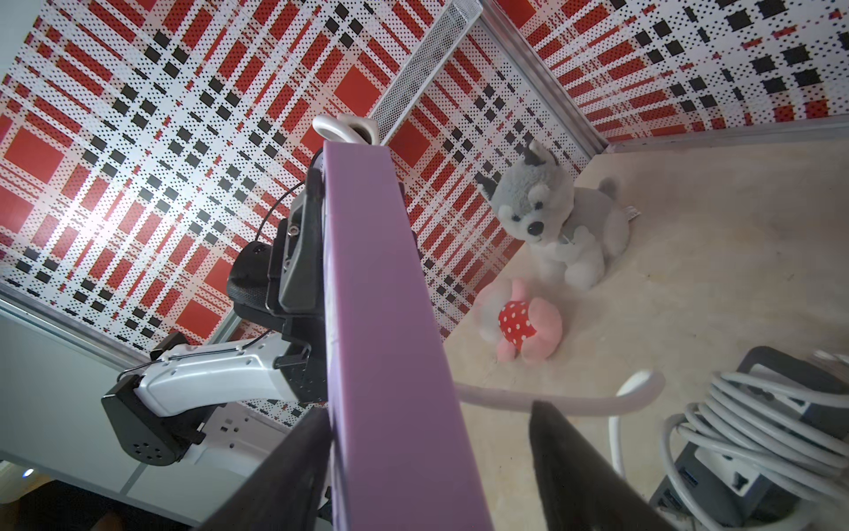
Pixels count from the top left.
Suppose the power strip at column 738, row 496 and a cup placed at the exact middle of the image trade positions. Which way does the cup travel, left or right?
right
Would nudging the pink plush leftward in the camera's view give it more room from the power strip?
yes
